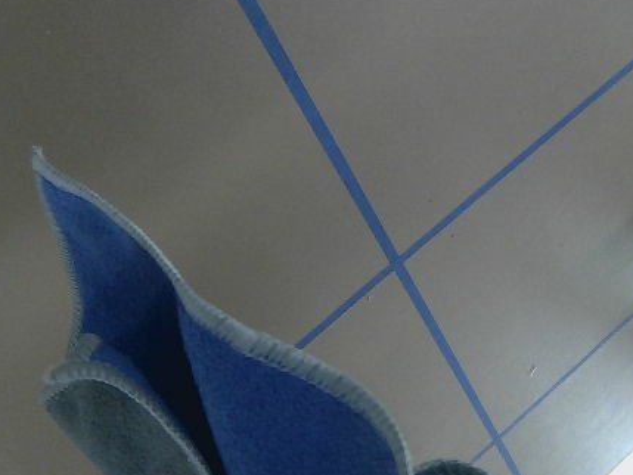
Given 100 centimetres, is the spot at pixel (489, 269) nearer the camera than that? Yep.
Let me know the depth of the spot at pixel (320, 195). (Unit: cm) 50.3 centimetres.
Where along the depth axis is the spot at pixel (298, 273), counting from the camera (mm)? 534 millimetres.
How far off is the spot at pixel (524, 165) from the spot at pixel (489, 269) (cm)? 11.1 centimetres.
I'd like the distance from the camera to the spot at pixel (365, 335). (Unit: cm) 62.0 centimetres.
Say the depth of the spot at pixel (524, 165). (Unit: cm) 61.3 centimetres.
